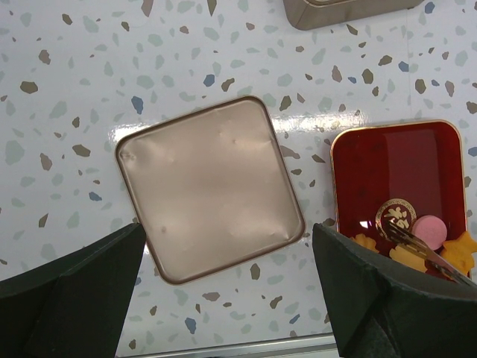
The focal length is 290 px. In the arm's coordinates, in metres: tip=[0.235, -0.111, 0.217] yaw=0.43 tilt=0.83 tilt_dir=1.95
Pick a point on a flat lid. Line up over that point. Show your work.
Flat lid: pixel (209, 190)
Spot straight below the gripper: (223, 199)
Offset right in the image ≈ -0.017 m
Offset up in the image ≈ 0.011 m
Image right, in the arm's axes = (cos(yaw), sin(yaw)) = (cos(0.43), sin(0.43)) = (0.909, 0.417)
Image up, in the arm's axes = (-sin(yaw), cos(yaw)) = (-0.417, 0.909)
Move = offset right × image right + offset up × image up = -0.017 × (0.909, 0.417) + 0.011 × (-0.417, 0.909) = (-0.020, 0.003) m
Target = tip + move = (0.235, -0.111) + (-0.020, 0.003) = (0.215, -0.108) m
Distance to move = √((-0.020)² + 0.003²) = 0.02022 m
Lined up before moving (within 0.02 m)? 0.02022 ≥ 0.02, so no
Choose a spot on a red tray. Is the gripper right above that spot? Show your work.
Red tray: pixel (402, 165)
Spot straight below the gripper: (223, 199)
Offset right in the image ≈ 0.227 m
Offset up in the image ≈ 0.043 m
Image right, in the arm's axes = (cos(yaw), sin(yaw)) = (cos(0.43), sin(0.43)) = (0.909, 0.417)
Image up, in the arm's axes = (-sin(yaw), cos(yaw)) = (-0.417, 0.909)
Move = offset right × image right + offset up × image up = 0.227 × (0.909, 0.417) + 0.043 × (-0.417, 0.909) = (0.188, 0.134) m
Target = tip + move = (0.235, -0.111) + (0.188, 0.134) = (0.423, 0.023) m
Distance to move = √(0.188² + 0.134²) = 0.231 m
Lined up (within 0.02 m)? 0.231 ≥ 0.02, so no
